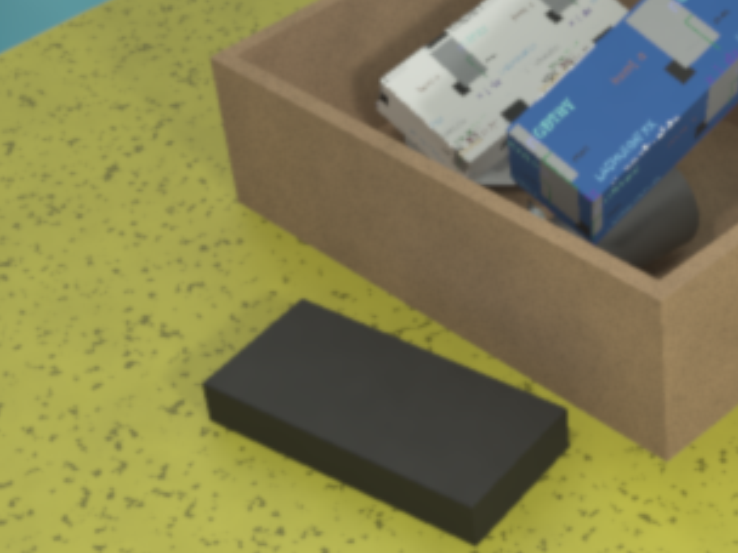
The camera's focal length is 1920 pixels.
### Let me know the depth of the spot at (413, 13). (in feet) Tell me briefly.
4.5 feet from the camera.

### How far is the spot at (477, 170) from where the picture was taken, in feet? Tell me briefly.
Approximately 4.3 feet.

### distance from camera to the box at (389, 418), in feet? Tell me briefly.
Depth: 3.7 feet.

### Please compare the spot at (467, 54) and the spot at (724, 69) and say which is nearer to the camera. Tell me briefly.
The spot at (724, 69) is nearer.

